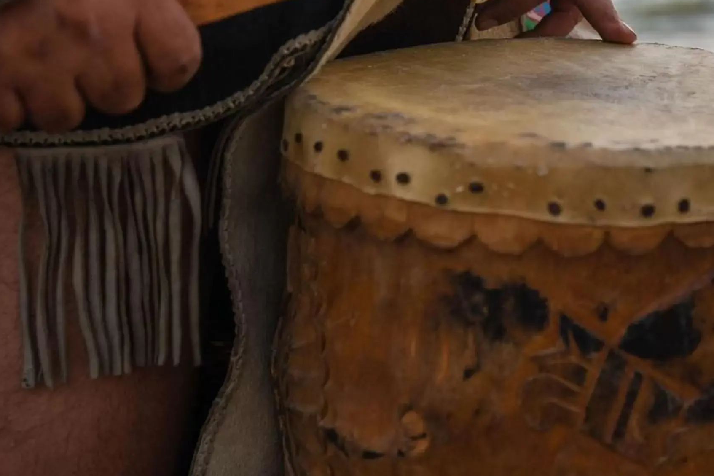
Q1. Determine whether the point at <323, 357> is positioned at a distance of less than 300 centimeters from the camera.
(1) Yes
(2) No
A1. 1

